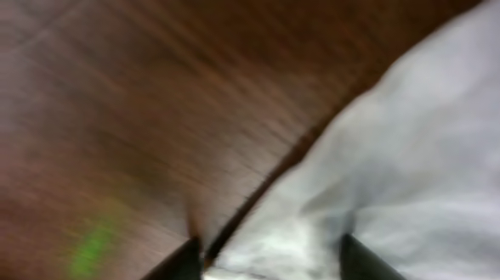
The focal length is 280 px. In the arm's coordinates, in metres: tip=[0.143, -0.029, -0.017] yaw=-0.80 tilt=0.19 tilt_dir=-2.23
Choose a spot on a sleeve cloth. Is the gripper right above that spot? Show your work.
Sleeve cloth: at (281, 255)
Spot straight below the gripper: (267, 249)
Gap right in the picture ≈ 0.005 m
Gap up in the picture ≈ -0.003 m
Picture right, in the arm's axes = (cos(yaw), sin(yaw)) = (cos(-0.80), sin(-0.80)) = (0.697, -0.717)
Picture up, in the arm's axes = (-sin(yaw), cos(yaw)) = (0.717, 0.697)
Move = gap right × picture right + gap up × picture up = 0.005 × (0.697, -0.717) + (-0.003) × (0.717, 0.697) = (0.001, -0.006) m
Target = tip + move = (0.143, -0.029) + (0.001, -0.006) = (0.144, -0.035) m
Distance to move = √(0.001² + (-0.006)²) = 0.006 m
Lined up (within 0.02 m)? 0.006 < 0.02, so yes
